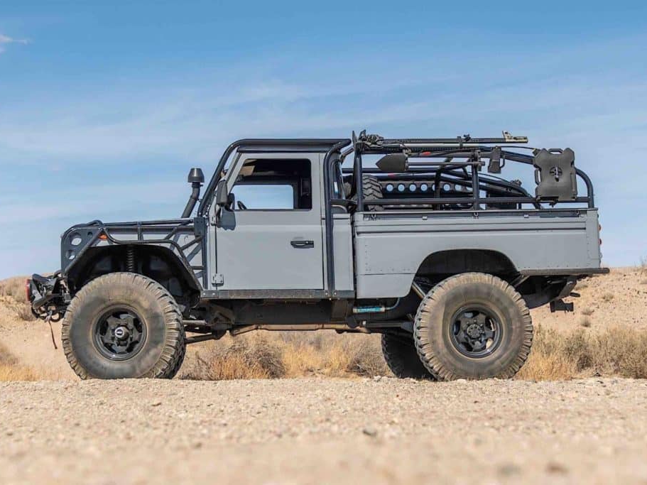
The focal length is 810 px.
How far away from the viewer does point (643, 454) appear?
3.79 m

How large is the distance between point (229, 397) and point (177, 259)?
7.38 ft

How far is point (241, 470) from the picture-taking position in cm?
343

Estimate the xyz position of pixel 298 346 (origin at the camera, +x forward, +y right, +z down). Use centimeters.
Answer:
(1699, -52, 217)

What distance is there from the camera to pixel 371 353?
549 inches

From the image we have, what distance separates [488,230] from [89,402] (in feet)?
14.7

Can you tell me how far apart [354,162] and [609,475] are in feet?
20.4

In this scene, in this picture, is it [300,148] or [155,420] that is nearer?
[155,420]

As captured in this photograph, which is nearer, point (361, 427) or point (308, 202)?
point (361, 427)

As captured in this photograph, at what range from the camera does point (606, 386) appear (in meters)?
7.96

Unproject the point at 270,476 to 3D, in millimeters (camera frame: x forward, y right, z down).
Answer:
(3289, -216, 948)

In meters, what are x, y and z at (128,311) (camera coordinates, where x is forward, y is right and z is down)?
(8.50, -2.04, 0.72)

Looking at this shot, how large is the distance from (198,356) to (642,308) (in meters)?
16.0

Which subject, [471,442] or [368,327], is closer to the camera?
[471,442]

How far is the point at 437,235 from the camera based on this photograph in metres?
8.69

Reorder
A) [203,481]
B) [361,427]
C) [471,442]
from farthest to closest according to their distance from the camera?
[361,427]
[471,442]
[203,481]

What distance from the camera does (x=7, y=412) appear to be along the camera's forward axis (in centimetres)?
652

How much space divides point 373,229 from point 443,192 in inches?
66.7

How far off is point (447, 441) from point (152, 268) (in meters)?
5.62

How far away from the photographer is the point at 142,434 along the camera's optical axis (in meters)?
4.88

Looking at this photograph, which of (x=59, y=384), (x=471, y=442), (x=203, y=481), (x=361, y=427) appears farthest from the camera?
(x=59, y=384)

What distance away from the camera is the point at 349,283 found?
8.69 m

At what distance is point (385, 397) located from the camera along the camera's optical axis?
22.8ft
